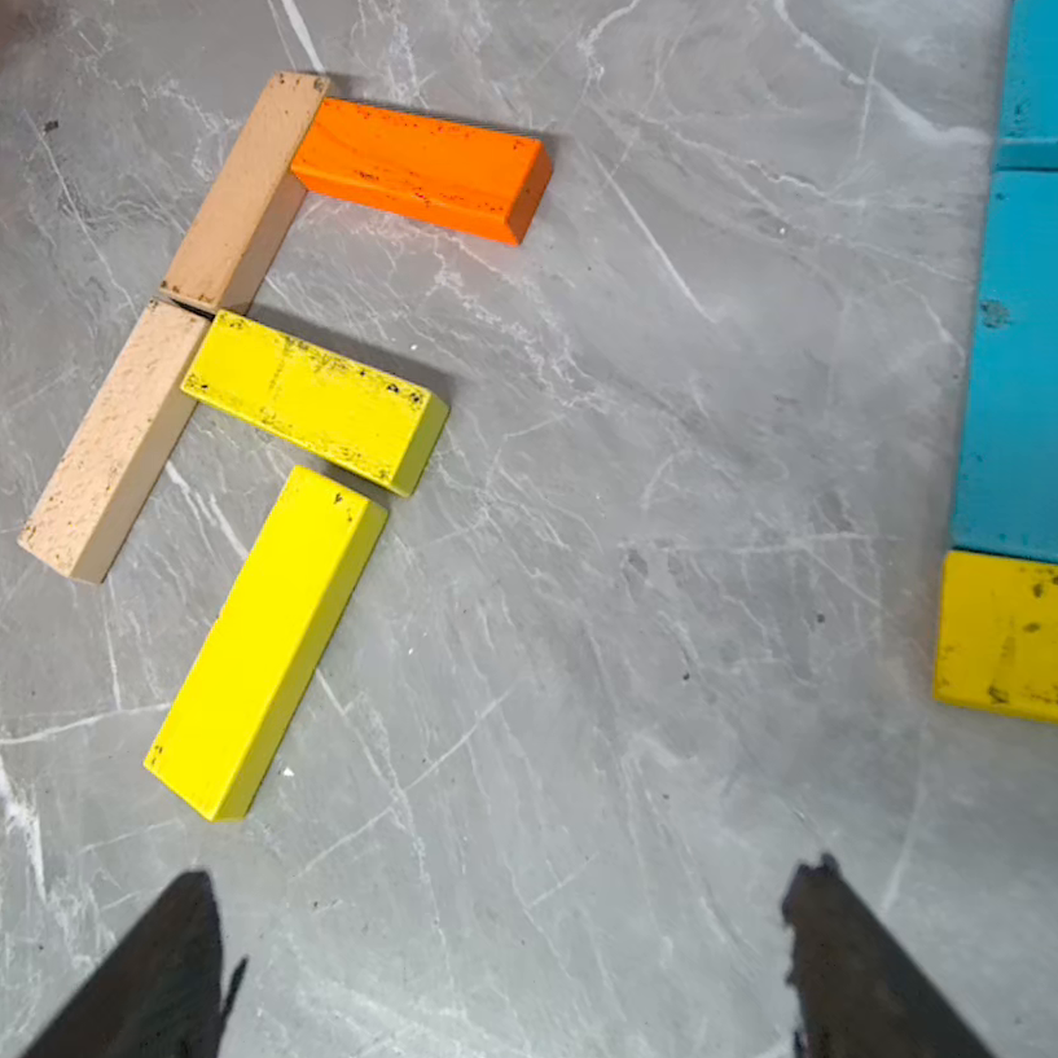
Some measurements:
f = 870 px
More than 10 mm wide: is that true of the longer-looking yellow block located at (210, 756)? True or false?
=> true
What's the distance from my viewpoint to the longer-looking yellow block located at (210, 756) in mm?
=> It's about 240 mm away.
